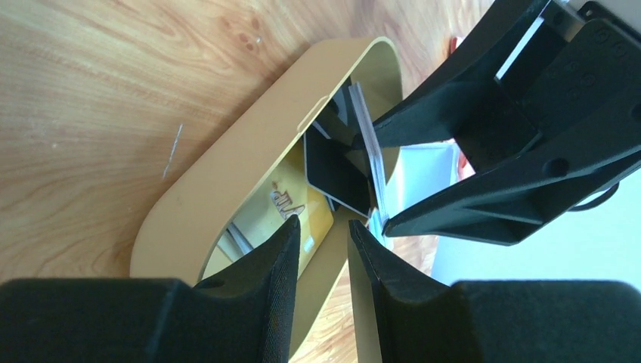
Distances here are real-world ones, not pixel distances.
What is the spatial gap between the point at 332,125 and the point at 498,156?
102mm

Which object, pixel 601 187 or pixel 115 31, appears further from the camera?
pixel 601 187

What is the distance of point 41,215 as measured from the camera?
9.8 cm

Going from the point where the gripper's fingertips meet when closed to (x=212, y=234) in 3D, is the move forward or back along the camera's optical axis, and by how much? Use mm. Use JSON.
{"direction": "back", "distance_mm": 47}

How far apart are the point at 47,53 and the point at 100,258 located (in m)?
0.068

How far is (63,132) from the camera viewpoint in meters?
0.098

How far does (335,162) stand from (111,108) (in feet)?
0.336

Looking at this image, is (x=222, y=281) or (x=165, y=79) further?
(x=165, y=79)

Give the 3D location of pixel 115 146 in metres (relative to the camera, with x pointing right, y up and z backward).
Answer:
(-0.073, 0.013, -0.112)

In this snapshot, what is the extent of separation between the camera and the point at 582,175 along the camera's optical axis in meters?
0.146

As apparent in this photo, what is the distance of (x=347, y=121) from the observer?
18.7 cm

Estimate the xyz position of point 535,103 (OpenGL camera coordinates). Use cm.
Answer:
(11.0, 4.3, -17.0)

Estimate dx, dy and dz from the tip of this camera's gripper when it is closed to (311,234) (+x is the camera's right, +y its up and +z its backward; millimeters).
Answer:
(-8, -11, -46)

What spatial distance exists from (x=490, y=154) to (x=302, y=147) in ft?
0.391

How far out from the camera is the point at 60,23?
0.093 meters

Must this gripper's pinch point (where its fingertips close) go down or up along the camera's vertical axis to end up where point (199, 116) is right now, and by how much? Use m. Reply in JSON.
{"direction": "up", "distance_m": 0.048}

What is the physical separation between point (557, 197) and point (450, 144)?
0.525ft

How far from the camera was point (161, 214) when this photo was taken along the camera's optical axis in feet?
0.378

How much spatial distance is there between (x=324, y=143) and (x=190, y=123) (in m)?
0.068

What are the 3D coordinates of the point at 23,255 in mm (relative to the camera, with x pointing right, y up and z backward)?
(-90, -21, -96)

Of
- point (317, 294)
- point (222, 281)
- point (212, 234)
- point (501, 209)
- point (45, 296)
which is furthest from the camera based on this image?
point (317, 294)

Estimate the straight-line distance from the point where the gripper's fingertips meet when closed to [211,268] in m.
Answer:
0.058

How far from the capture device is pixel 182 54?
0.127 metres

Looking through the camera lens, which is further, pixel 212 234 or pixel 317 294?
pixel 317 294

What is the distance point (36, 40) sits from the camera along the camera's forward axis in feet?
0.292

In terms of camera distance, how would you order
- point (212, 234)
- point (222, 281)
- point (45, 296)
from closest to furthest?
point (45, 296), point (222, 281), point (212, 234)

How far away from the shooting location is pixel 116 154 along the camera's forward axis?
113mm
